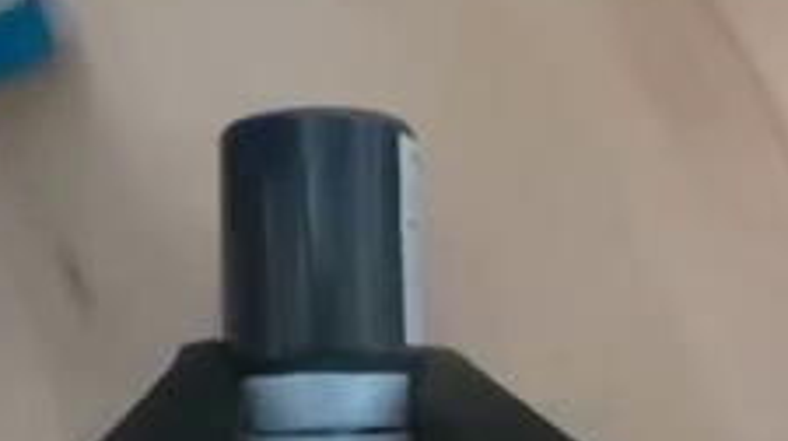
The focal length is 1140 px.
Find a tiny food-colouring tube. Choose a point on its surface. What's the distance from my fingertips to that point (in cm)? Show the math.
Where the fingertips would meet: pixel (339, 388), depth ≈ 10.9 cm
Tiny food-colouring tube: pixel (320, 274), depth ≈ 9.6 cm
Ahead = object depth - fingertip depth = 9.6 - 10.9 = -1.3 cm
Right of the fingertips ≈ -0.3 cm
Down from the fingertips ≈ -1.2 cm
Distance = √(ahead² + right² + down²) = √((-1.3)² + (-0.3)² + (-1.2)²) = 1.8 cm
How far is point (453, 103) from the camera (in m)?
0.133
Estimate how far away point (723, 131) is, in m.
0.133
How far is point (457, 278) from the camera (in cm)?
12.6
